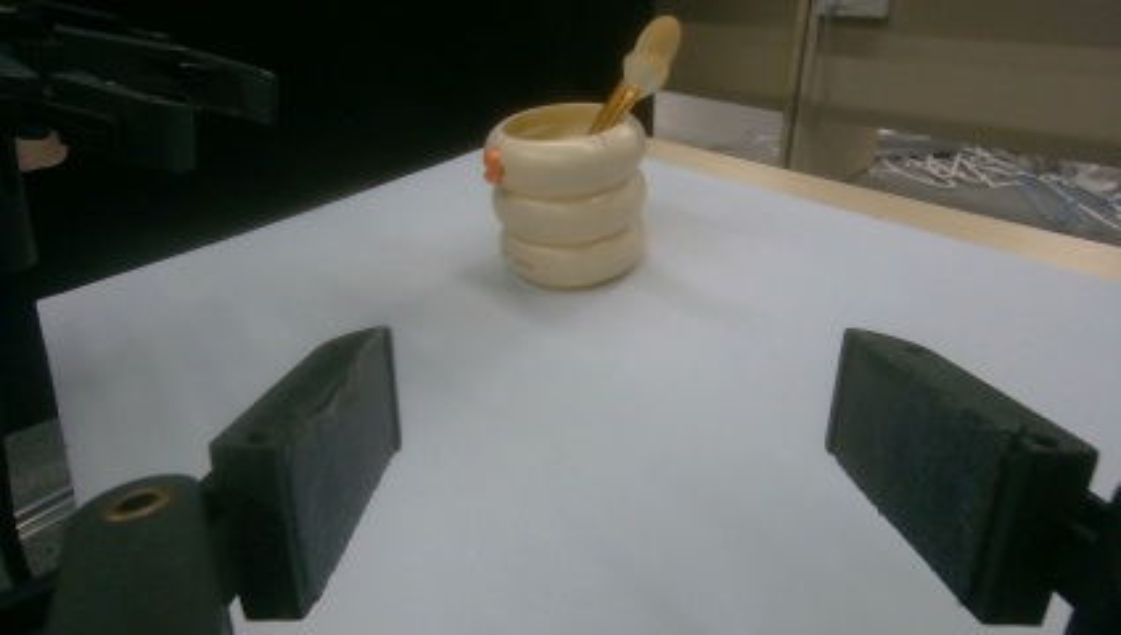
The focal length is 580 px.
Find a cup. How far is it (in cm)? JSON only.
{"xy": [561, 170], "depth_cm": 33.0}
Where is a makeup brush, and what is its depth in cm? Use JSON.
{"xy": [649, 59], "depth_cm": 33.3}
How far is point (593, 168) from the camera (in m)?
0.331
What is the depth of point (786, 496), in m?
0.239
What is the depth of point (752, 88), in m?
1.700
